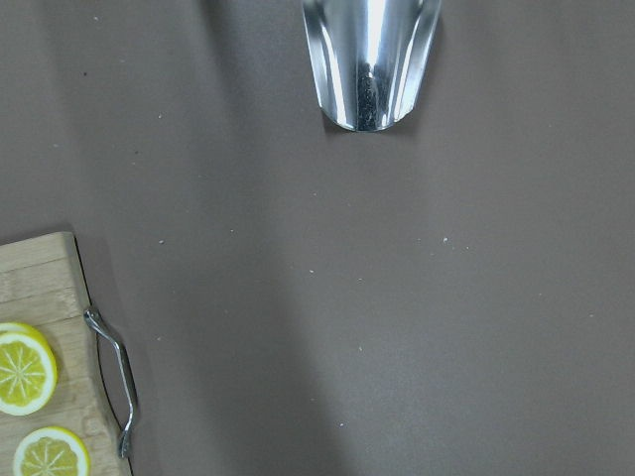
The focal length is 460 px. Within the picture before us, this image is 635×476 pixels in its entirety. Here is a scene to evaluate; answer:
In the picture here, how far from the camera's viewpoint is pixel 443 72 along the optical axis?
345 mm

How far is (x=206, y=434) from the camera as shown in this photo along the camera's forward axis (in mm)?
360

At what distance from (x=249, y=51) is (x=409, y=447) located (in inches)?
12.93

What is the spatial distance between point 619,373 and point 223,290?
1.005 feet

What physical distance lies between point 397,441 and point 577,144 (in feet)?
0.862

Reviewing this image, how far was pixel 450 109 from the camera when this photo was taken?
1.132 ft

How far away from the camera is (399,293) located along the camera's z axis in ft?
1.149

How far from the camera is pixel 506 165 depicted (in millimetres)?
344

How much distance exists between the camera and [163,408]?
36.1 centimetres

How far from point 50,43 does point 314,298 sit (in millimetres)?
288

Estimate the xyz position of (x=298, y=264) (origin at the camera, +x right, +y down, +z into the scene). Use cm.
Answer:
(-1.6, 2.1, 35.3)

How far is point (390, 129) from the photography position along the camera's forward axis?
0.348m

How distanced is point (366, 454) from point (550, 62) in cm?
32.7

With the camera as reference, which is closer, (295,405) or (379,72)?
(379,72)

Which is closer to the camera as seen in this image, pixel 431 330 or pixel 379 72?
pixel 379 72

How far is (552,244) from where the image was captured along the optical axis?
0.344 metres

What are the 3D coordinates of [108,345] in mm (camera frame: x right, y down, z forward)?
(-164, 85, 359)

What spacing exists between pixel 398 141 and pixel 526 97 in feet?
0.328

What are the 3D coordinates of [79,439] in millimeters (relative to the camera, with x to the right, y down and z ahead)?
(-180, 153, 344)

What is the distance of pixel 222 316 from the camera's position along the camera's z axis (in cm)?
35.7
